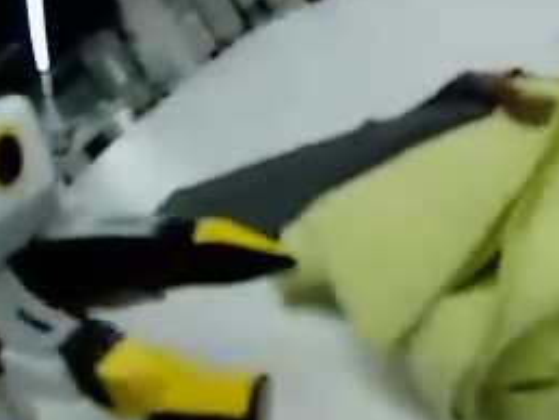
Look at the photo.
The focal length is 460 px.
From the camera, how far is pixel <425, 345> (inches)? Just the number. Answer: 5.6
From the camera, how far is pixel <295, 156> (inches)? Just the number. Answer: 17.5
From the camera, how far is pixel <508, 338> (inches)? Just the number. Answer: 4.3
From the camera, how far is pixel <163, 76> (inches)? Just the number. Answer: 230.5
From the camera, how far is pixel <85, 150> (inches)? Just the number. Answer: 204.6
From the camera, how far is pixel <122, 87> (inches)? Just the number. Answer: 222.1
